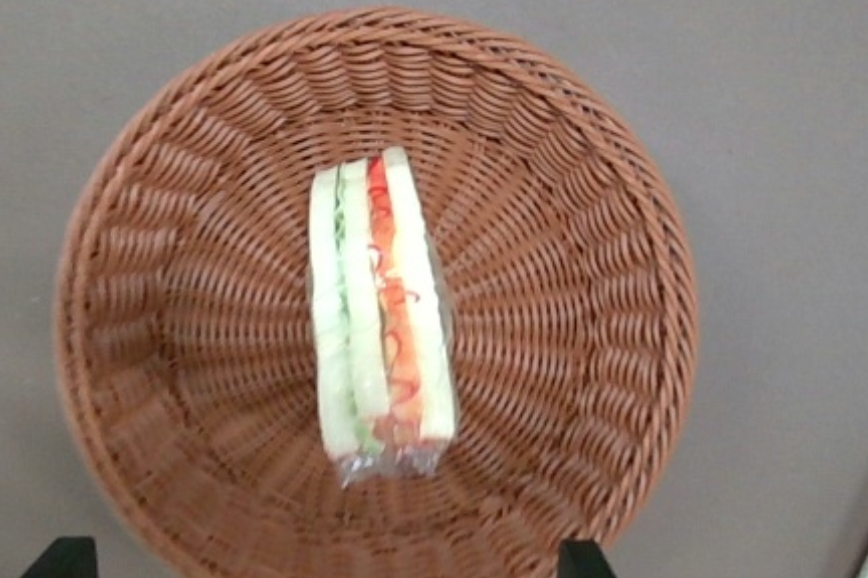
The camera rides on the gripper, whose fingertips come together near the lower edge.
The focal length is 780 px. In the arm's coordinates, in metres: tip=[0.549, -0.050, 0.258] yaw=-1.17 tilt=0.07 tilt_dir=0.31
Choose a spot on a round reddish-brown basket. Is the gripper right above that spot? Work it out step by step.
Round reddish-brown basket: at (181, 312)
Spot straight below the gripper: (354, 416)
Offset right in the image ≈ -0.090 m
Offset up in the image ≈ 0.027 m
Image right, in the arm's axes = (cos(yaw), sin(yaw)) = (cos(-1.17), sin(-1.17)) = (0.390, -0.921)
Image up, in the arm's axes = (-sin(yaw), cos(yaw)) = (0.921, 0.390)
Move = offset right × image right + offset up × image up = -0.090 × (0.390, -0.921) + 0.027 × (0.921, 0.390) = (-0.010, 0.093) m
Goal = tip + move = (0.549, -0.050) + (-0.010, 0.093) = (0.539, 0.043) m
Distance to move = √((-0.010)² + 0.093²) = 0.094 m
Lined up (within 0.02 m)? 0.094 ≥ 0.02, so no
